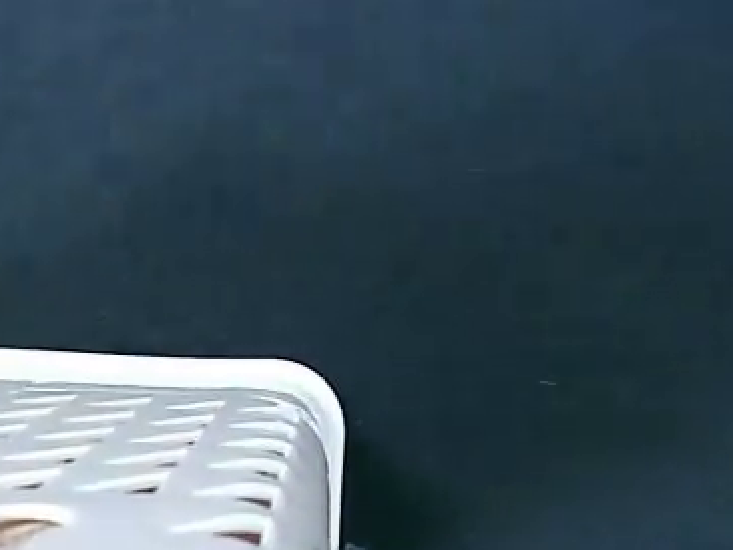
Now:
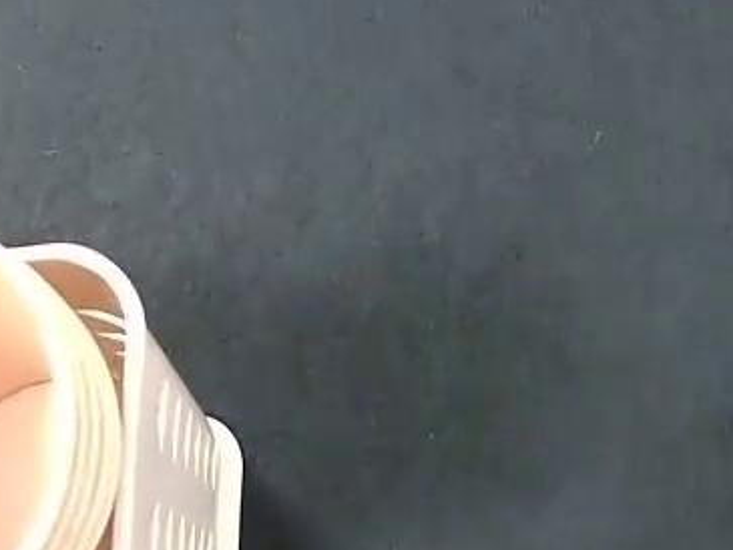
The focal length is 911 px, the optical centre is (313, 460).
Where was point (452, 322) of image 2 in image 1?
[631, 266]
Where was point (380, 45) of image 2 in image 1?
out of view
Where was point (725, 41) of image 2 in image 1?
out of view
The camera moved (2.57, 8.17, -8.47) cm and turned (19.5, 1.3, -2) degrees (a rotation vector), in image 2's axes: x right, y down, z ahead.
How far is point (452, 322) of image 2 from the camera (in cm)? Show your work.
Same point in image 1: (631, 266)
Lens distortion: small
Corrected for the turn = (631, 266) rotated by (-19.5, -1.3, 2) degrees = (605, 590)
Parallax in y = 590 - 322 = 268 px
Pixels from centre = 590 - 460 = 130 px
Depth = (focal length · move down - pixels from centre · move ahead) / parallax = (911 · 8.17 - 130 · (-8.47)) / 268 = (7442.87 - (-1101.1)) / 268 = 8543.97 / 268 = 31.9 cm
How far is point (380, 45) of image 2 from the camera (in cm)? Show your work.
Same point in image 1: out of view, so can't triangulate
Depth ≈ 32.7 cm
